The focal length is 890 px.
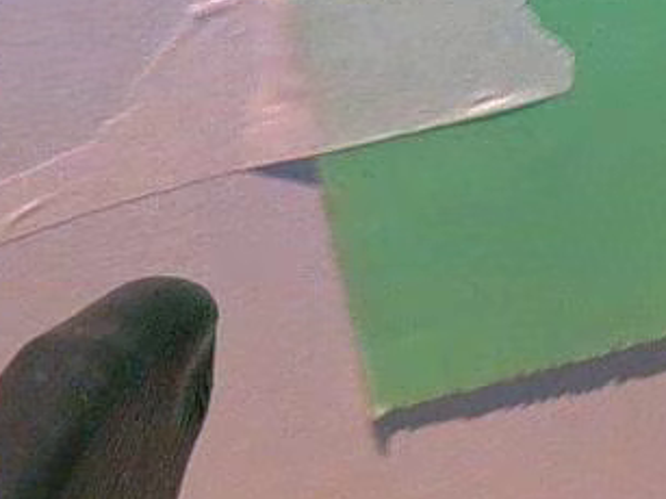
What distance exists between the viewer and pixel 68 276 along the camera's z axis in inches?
10.02

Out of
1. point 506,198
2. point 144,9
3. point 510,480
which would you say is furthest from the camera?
point 510,480

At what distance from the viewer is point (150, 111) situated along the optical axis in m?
0.233

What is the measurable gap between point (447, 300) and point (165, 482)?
190 millimetres

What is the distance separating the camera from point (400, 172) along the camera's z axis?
249 millimetres

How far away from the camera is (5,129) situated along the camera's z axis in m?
0.230

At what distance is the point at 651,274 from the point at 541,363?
47mm

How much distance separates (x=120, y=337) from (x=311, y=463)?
23.0cm

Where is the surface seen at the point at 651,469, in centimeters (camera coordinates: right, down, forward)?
(12.7, 8.8, 34.2)

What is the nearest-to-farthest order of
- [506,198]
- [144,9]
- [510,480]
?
1. [144,9]
2. [506,198]
3. [510,480]

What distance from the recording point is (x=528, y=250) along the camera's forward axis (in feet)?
0.882

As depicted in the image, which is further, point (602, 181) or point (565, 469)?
point (565, 469)

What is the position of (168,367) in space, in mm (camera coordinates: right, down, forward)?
(-16, 11, 87)

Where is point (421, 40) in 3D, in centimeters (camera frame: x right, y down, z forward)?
(2.3, -5.5, 23.0)

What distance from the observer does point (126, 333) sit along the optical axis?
84 mm

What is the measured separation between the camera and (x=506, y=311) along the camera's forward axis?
0.279 meters

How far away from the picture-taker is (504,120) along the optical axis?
0.804ft

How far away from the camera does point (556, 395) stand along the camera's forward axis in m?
0.308

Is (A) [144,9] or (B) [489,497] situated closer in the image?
(A) [144,9]

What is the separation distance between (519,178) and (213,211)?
88 mm

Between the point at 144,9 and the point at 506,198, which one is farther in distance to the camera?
the point at 506,198

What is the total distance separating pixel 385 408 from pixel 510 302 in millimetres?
55

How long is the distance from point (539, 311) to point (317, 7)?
122mm
